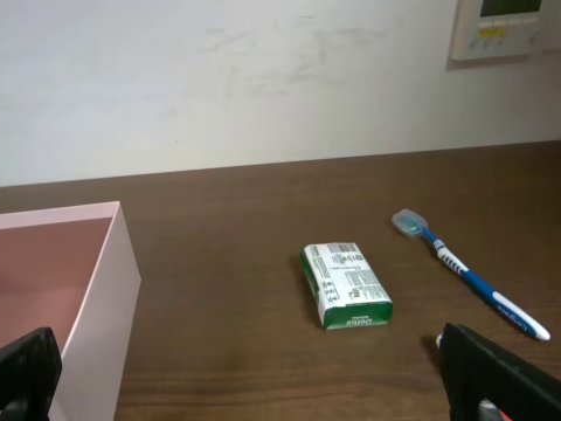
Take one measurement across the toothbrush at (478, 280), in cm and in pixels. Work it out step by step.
Physical size ≈ 18.6 cm
Edge pixels: (398, 212), (548, 339)
Apparent size = sqrt((548 - 398)^2 + (339 - 212)^2) = 197 px
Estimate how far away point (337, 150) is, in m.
0.628
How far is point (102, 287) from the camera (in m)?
0.270
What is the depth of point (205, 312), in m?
0.343
